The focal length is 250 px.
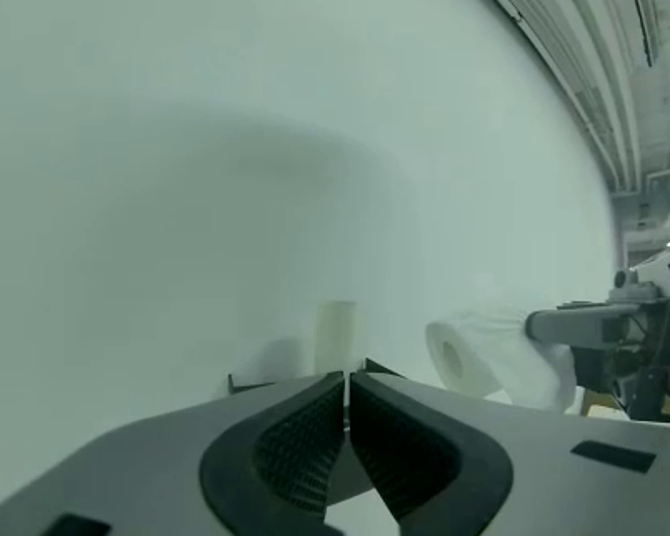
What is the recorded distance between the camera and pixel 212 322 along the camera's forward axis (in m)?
0.256

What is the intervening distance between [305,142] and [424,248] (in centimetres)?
24.9

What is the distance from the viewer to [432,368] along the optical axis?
1.321 ft

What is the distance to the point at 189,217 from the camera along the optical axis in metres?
0.246

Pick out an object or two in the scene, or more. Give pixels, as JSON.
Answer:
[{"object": "tube", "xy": [337, 333]}, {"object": "roll", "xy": [472, 353]}]

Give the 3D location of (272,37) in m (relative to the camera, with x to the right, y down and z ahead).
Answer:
(-0.096, -0.344, 0.288)

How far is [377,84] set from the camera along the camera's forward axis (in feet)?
1.223

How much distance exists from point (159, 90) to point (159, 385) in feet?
1.098

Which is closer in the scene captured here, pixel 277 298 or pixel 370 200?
pixel 277 298

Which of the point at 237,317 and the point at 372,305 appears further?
the point at 372,305

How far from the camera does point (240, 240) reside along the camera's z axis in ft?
0.891

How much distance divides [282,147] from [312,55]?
180 mm

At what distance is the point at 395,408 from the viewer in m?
0.077

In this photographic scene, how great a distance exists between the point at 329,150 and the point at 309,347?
26.2 centimetres

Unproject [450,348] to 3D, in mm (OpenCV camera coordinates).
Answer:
(100, 71, 202)

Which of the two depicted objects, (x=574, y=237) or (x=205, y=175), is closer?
(x=205, y=175)

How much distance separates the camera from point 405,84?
406 millimetres

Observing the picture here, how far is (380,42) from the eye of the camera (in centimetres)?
38.4
